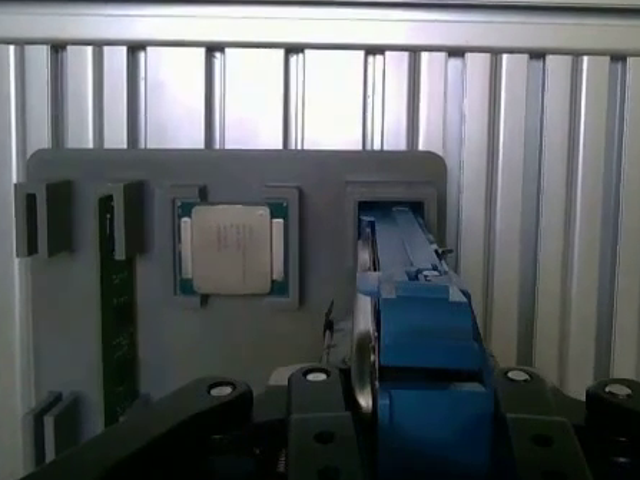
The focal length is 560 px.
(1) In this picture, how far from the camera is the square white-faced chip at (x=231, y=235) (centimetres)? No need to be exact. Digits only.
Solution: 26
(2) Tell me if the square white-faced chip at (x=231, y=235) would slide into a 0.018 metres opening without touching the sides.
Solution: no
